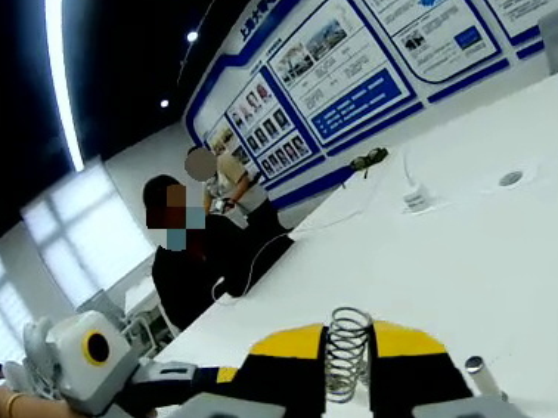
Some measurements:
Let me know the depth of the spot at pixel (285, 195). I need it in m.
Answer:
4.097
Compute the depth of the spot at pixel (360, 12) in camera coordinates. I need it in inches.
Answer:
77.0
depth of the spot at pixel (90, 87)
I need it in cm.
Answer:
309.9
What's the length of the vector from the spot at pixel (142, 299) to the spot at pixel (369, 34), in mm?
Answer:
2545
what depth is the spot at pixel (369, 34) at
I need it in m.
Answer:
2.027
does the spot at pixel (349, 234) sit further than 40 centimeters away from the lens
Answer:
Yes.
